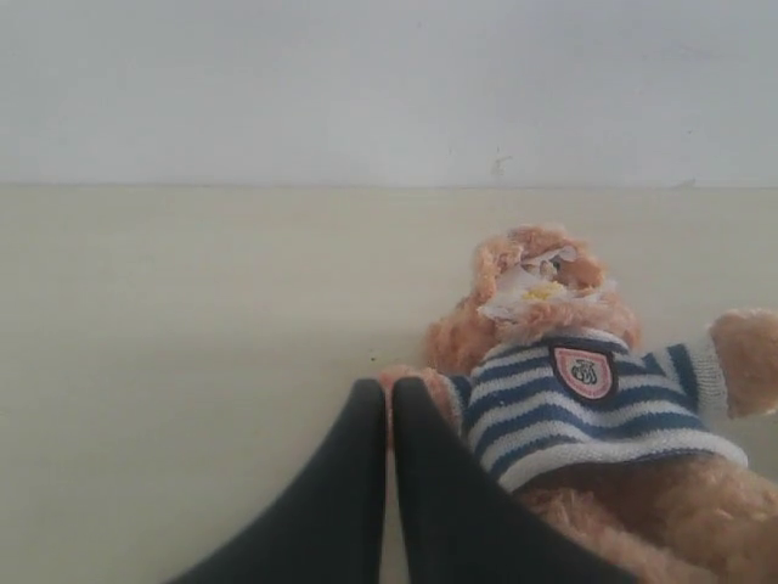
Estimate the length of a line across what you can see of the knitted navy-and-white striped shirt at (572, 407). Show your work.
Physical span ≈ 13.4 cm
Opposite edges: (456, 421), (725, 390)
Span in pixels = √((725 − 456)² + (421 − 390)²) = 271 px
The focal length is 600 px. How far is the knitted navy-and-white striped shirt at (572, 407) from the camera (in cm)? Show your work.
Depth = focal length × physical span ÷ span in pixels = 600 × 13.4 ÷ 271 = 29.7 cm
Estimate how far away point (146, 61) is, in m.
0.61
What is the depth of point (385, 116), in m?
0.65
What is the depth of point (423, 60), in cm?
61.3
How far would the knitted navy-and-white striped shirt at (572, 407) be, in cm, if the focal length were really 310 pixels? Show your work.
Depth = focal length × physical span ÷ span in pixels = 310 × 13.4 ÷ 271 = 15.3 cm
